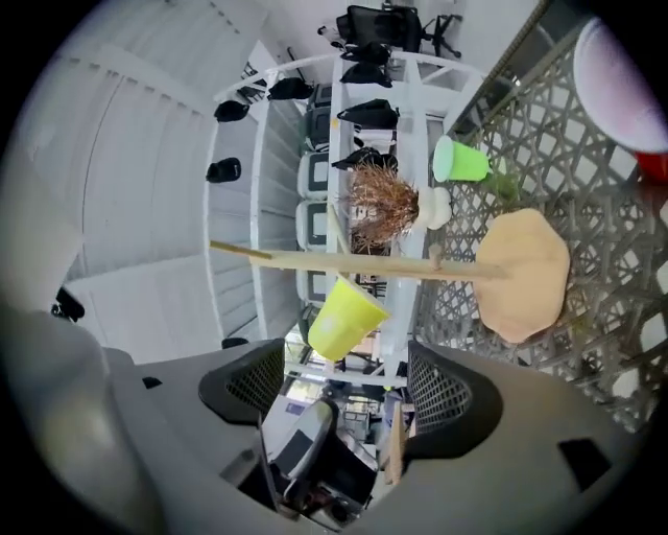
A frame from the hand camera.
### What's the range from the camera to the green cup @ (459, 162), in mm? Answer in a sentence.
The green cup @ (459, 162) has a depth from the camera of 175mm.

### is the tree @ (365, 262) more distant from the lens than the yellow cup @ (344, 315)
yes

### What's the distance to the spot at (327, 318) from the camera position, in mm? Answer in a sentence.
The depth of the spot at (327, 318) is 150mm.

